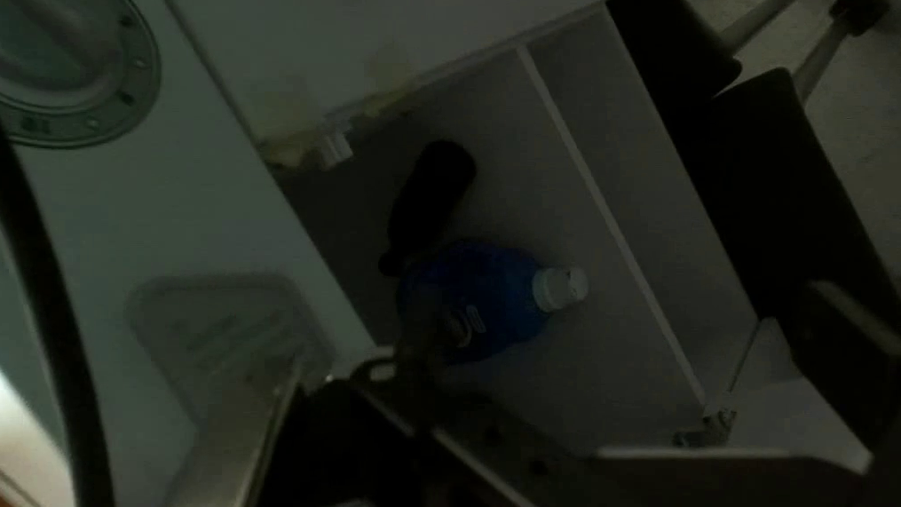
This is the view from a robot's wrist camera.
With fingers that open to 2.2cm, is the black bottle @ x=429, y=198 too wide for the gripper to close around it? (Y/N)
Y
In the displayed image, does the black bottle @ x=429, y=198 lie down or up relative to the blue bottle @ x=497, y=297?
up
